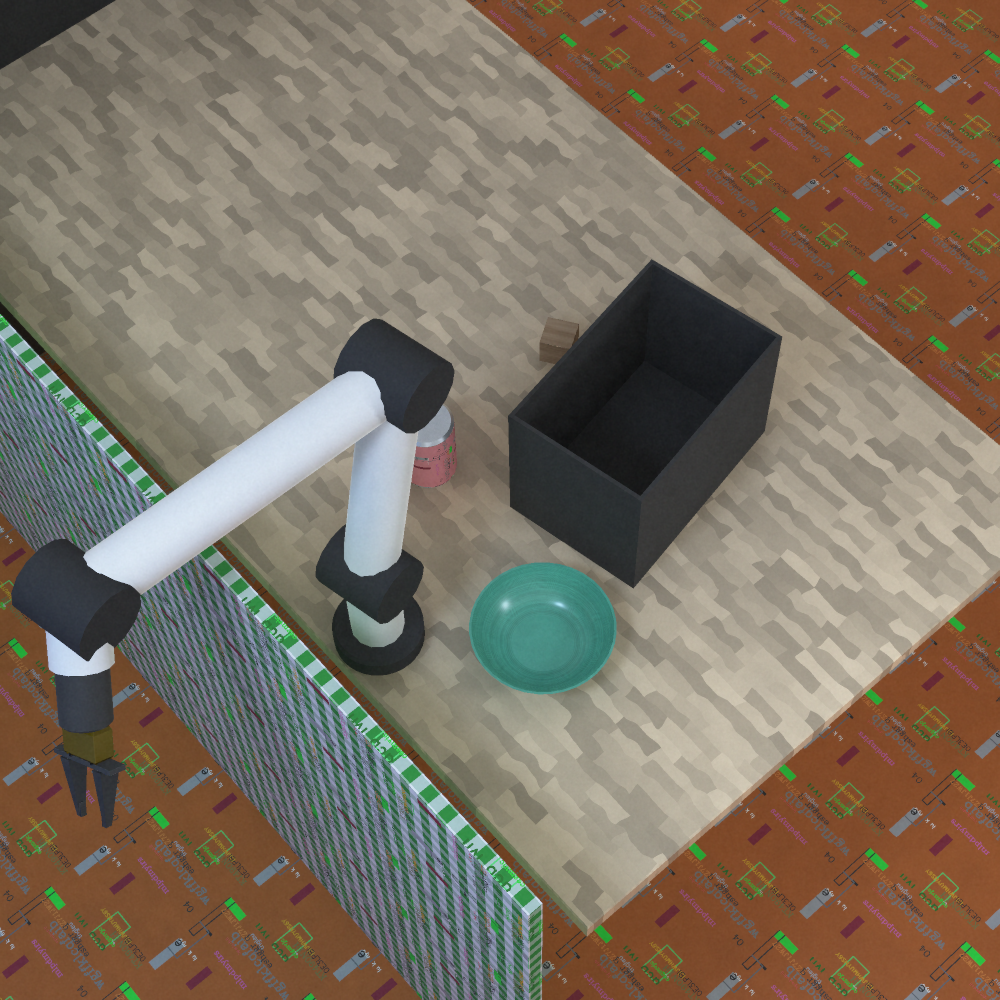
Need depth of the cube at x=557, y=339 from the camera. [centimeters] Estimated at 264cm.
Need depth of the bowl at x=542, y=628 from the camera. [centimeters] Estimated at 247cm.
Need depth of the point at x=656, y=321 from the camera. [centimeters] Estimated at 258cm.
Need depth of the point at x=513, y=606 from the camera. [centimeters] Estimated at 247cm.
